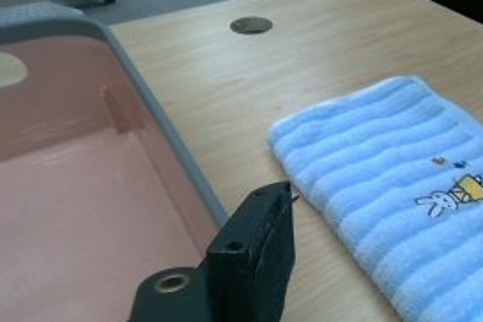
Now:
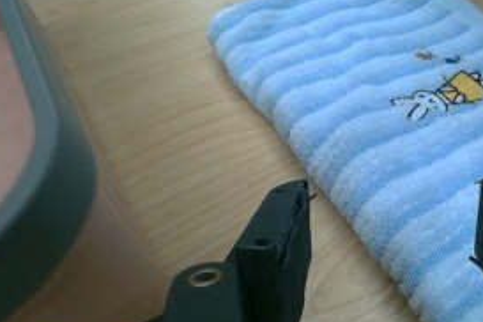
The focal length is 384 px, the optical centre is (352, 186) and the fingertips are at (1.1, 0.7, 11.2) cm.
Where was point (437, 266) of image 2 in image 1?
out of view
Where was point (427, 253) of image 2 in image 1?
out of view
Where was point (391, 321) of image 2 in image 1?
out of view
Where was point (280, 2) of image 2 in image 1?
[325, 113]
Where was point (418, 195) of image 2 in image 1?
[440, 279]
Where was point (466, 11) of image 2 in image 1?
[469, 124]
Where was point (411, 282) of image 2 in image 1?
out of view
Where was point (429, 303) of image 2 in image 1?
out of view
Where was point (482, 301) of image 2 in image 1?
out of view
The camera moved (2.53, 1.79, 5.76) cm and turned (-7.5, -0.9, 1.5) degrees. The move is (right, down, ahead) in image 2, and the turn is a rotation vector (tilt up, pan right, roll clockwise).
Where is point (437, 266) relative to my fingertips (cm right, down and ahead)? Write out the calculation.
Match in image 1: out of view, so can't triangulate
Estimated depth ≈ 14.3 cm
Right of the camera = (x − centre x) × depth ÷ focal length = (437 − 352) × 14.3 ÷ 384 = 3.2 cm
Down from the camera = (y − centre y) × depth ÷ focal length = (266 − 186) × 14.3 ÷ 384 = 3.0 cm
Offset = (right, down, depth) − fingertips = (3.2, 3.0, 14.3) − (1.1, 0.7, 11.2) = (2.1, 2.3, 3.1) cm
Is that point where the fingertips would close? no
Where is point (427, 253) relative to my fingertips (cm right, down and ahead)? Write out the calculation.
Match in image 1: out of view, so can't triangulate
Estimated depth ≈ 14.6 cm
Right of the camera = (x − centre x) × depth ÷ focal length = (427 − 352) × 14.6 ÷ 384 = 2.9 cm
Down from the camera = (y − centre y) × depth ÷ focal length = (253 − 186) × 14.6 ÷ 384 = 2.5 cm
Offset = (right, down, depth) − fingertips = (2.9, 2.5, 14.6) − (1.1, 0.7, 11.2) = (1.8, 1.8, 3.4) cm
Is that point where the fingertips would close? no
